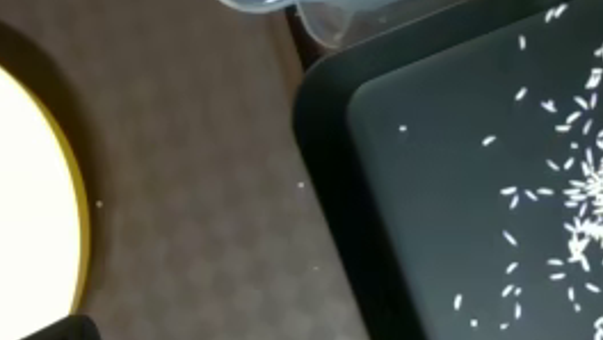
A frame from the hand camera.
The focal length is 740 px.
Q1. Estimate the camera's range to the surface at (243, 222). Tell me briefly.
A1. The estimated depth of the surface at (243, 222) from the camera is 34.4 cm.

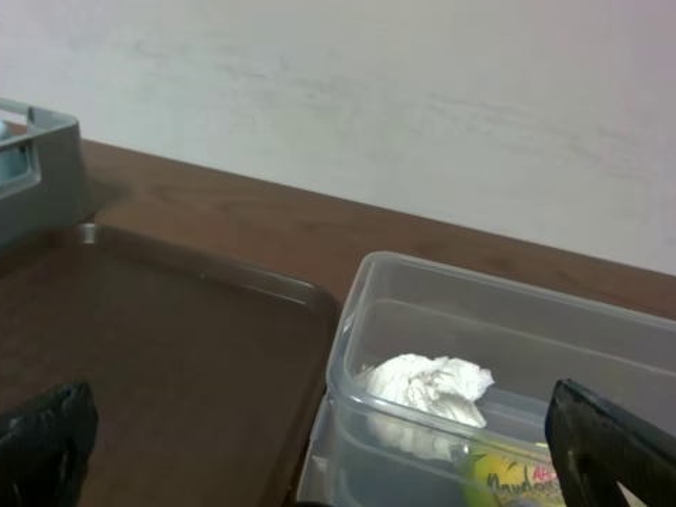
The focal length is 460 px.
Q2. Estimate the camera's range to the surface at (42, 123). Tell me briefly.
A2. The estimated depth of the surface at (42, 123) from the camera is 45.6 cm.

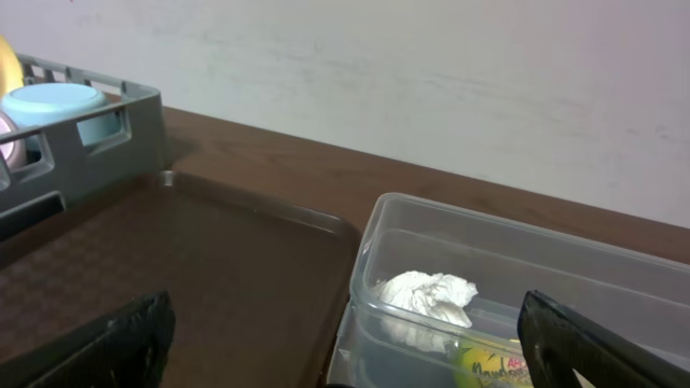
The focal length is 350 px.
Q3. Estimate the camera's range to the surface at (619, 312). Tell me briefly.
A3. The estimated depth of the surface at (619, 312) from the camera is 29.2 cm.

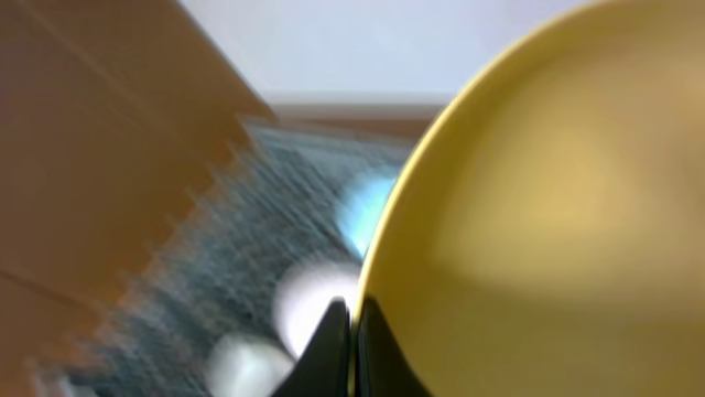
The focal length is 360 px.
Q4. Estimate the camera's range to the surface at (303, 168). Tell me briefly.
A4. The estimated depth of the surface at (303, 168) from the camera is 65.3 cm.

